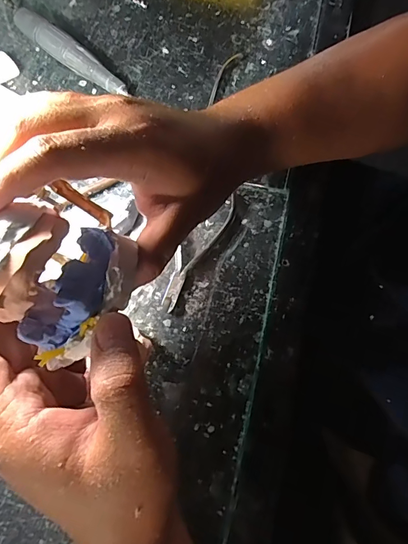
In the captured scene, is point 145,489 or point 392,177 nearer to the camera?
point 145,489

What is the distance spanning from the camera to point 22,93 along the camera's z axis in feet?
1.389

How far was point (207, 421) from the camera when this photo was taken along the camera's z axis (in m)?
0.329

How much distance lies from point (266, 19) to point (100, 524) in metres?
0.455

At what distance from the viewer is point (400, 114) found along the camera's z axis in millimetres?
295

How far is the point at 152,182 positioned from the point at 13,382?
12.5cm

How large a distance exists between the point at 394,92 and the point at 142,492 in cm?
32.3

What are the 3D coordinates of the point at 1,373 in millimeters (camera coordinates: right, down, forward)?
(-99, 48, 222)

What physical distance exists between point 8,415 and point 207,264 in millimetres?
188

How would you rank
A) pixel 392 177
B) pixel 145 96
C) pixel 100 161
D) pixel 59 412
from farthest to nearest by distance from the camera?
pixel 145 96 > pixel 392 177 > pixel 59 412 > pixel 100 161

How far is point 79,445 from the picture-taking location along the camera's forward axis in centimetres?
21.4

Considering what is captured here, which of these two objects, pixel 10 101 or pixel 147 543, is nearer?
pixel 147 543

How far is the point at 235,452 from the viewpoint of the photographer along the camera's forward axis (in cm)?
32.2

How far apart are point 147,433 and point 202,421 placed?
0.446ft

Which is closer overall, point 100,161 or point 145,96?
point 100,161

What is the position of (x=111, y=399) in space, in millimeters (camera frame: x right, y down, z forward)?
(-38, 53, 190)

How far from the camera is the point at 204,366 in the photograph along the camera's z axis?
0.336 meters

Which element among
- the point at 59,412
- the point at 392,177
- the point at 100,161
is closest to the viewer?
the point at 100,161

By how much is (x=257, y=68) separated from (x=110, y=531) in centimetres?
39.5

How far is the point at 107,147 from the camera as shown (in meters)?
0.199

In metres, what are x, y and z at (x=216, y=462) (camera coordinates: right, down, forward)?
(0.014, 0.141, 0.324)

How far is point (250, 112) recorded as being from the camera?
10.56 inches

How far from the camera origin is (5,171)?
191mm
